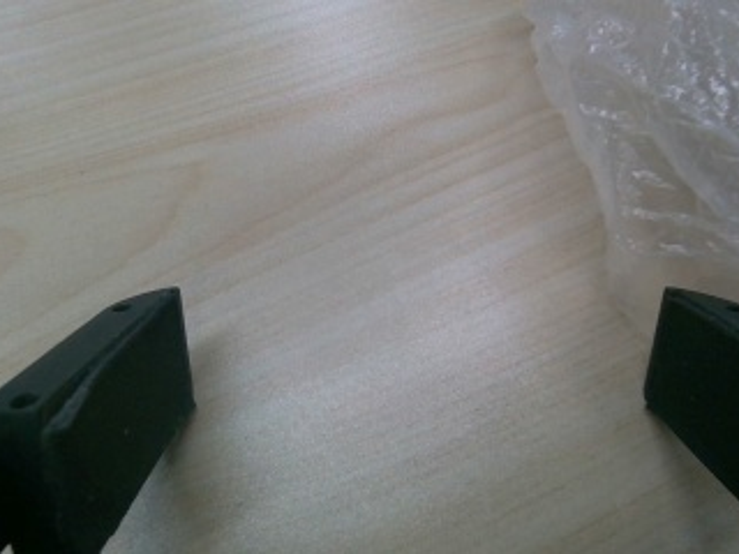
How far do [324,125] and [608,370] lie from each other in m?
0.10

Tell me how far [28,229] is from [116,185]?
24 millimetres

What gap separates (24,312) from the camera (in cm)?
11.7

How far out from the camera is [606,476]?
0.10m

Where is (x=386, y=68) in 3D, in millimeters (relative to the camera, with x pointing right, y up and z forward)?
(5, 66, 158)

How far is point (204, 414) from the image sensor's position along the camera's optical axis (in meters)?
0.11

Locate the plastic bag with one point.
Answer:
(710,148)

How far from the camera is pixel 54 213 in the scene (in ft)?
0.43

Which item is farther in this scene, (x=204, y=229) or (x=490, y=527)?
(x=204, y=229)

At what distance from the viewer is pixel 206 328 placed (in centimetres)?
11.9

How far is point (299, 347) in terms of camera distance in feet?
0.38

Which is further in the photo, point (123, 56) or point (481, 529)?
point (123, 56)

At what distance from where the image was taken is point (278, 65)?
15.8 centimetres

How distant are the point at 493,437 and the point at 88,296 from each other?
10.0 centimetres

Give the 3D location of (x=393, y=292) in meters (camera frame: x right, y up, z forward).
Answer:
(0.006, -0.004, 0.123)

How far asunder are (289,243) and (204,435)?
0.05 m

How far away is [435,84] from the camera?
0.511 feet
